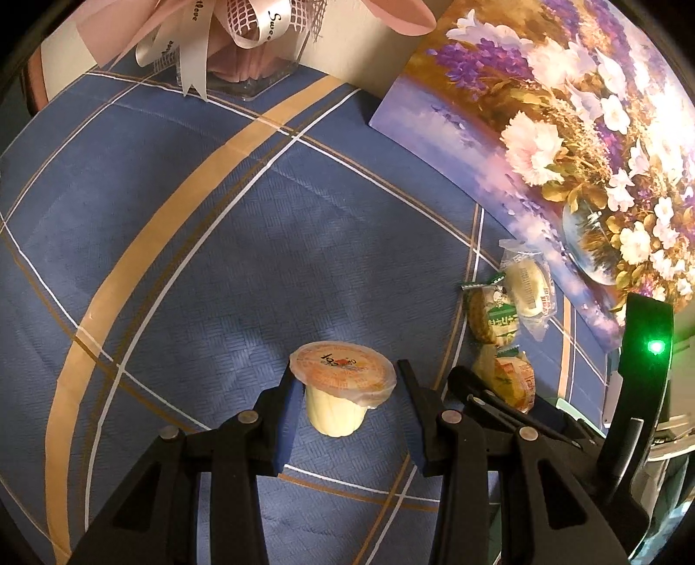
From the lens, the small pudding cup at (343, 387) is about 98 mm away.
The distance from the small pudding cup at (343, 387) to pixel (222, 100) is 278 mm.
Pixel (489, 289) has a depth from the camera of 201 mm.
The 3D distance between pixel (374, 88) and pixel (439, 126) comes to 123 mm.
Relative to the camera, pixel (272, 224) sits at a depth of 174 mm.
